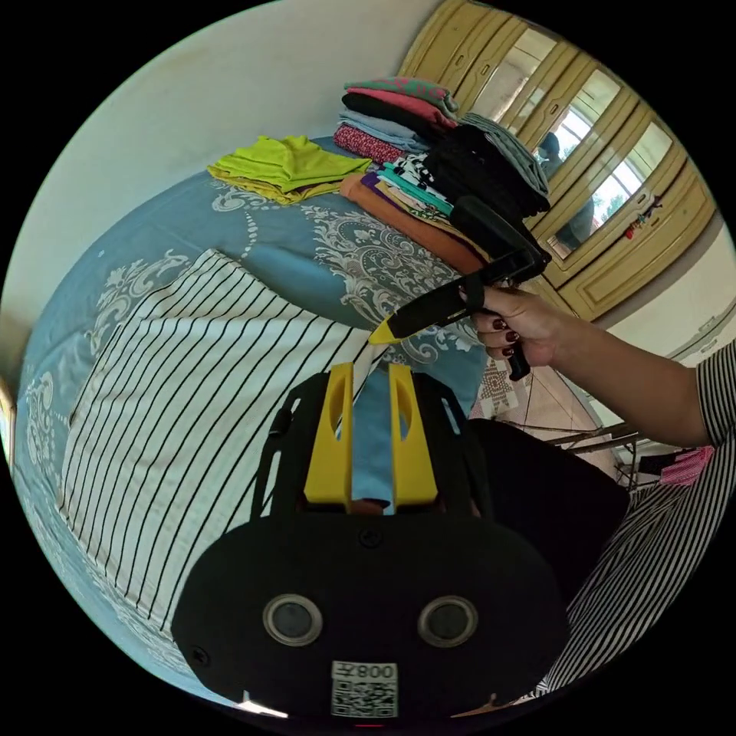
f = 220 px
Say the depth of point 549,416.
Approximately 1.946 metres.
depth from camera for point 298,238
0.564 metres from the camera.
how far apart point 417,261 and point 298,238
roughly 0.387 metres
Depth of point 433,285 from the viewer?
The depth is 0.623 metres.
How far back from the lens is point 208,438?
Looks like 0.328 metres.
